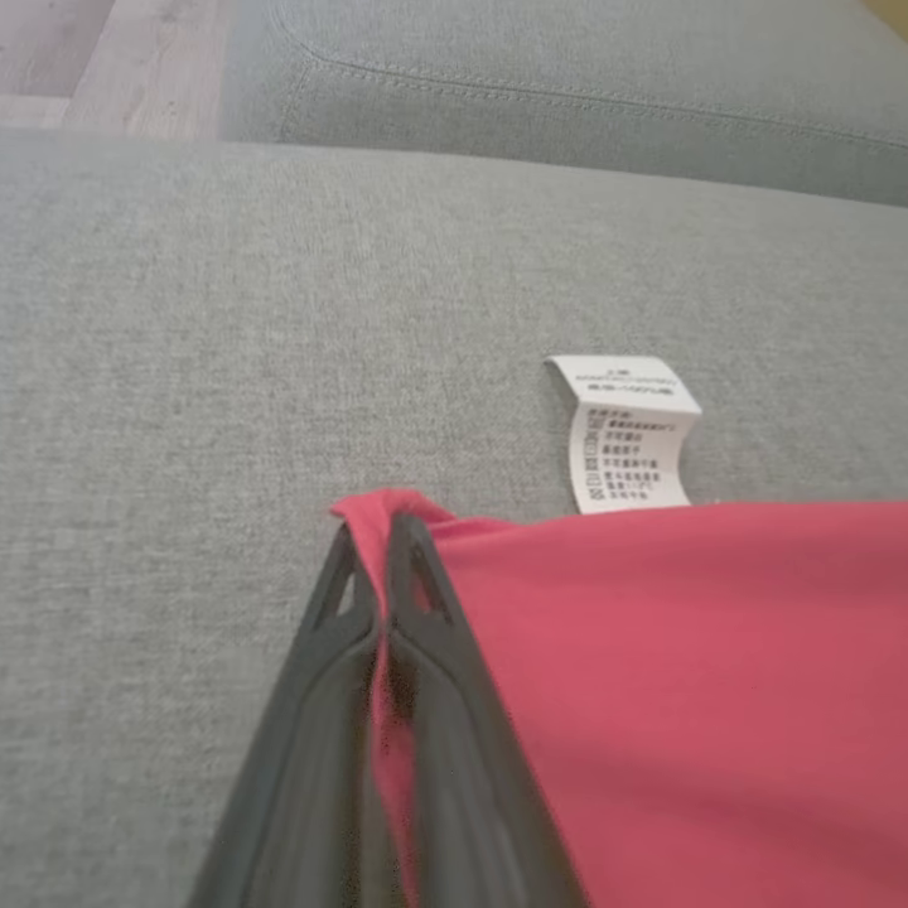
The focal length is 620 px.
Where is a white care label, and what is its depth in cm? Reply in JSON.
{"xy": [636, 418], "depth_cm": 13.1}
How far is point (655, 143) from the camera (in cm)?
36.9
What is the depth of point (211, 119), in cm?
90.0
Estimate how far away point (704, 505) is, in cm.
13.0
